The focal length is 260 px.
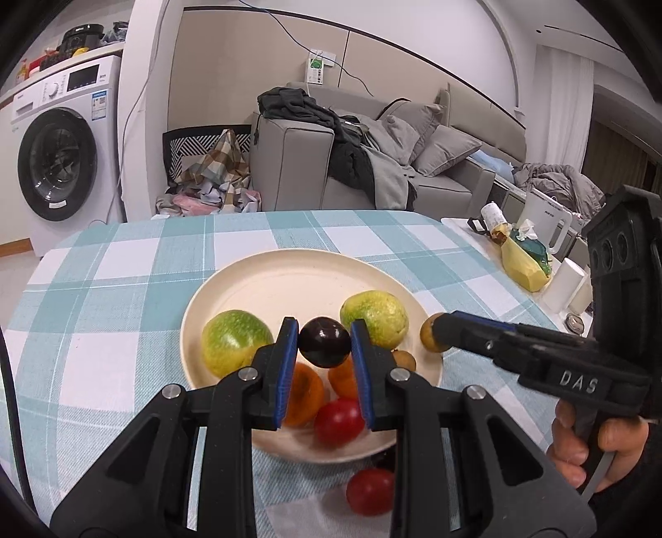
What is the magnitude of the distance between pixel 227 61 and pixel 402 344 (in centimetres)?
154.5

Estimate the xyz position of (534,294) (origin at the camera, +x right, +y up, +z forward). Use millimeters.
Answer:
(529, -90, 474)

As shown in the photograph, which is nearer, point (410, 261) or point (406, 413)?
point (406, 413)

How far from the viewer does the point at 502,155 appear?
2.100 m

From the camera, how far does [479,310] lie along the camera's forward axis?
0.264 metres

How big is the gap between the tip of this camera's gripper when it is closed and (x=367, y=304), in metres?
0.052

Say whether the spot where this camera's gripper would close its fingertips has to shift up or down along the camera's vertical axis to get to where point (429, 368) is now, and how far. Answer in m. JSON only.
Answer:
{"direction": "down", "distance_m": 0.048}

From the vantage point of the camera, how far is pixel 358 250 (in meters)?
0.325

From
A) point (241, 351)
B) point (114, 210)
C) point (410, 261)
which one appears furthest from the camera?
point (114, 210)

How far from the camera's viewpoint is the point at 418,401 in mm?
65

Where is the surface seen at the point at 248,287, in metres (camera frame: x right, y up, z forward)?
(-0.068, -0.025, 0.223)

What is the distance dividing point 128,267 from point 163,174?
121.8 cm

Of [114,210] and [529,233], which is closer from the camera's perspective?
[529,233]

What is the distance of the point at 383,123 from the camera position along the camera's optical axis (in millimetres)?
1178

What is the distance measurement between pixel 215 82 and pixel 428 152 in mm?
1264

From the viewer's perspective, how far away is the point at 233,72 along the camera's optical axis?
3.527 ft

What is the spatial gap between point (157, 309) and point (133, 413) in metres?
0.100

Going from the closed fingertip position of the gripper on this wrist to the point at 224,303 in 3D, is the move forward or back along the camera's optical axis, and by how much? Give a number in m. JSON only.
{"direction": "forward", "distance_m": 0.071}

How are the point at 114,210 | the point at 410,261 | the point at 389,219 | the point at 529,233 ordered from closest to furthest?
the point at 410,261
the point at 389,219
the point at 529,233
the point at 114,210

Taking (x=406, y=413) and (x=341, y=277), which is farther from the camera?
(x=341, y=277)

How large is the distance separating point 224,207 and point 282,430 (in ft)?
3.824

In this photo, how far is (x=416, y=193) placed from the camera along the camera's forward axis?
1101 mm

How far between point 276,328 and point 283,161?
0.721m

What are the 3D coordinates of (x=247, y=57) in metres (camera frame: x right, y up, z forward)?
(-0.428, 1.127, 1.047)

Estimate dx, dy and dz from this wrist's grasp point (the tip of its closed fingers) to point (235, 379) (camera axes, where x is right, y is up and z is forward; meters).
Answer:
(-0.029, -0.005, -0.056)

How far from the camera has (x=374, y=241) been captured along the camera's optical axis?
1.161 feet

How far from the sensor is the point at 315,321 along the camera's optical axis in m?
0.119
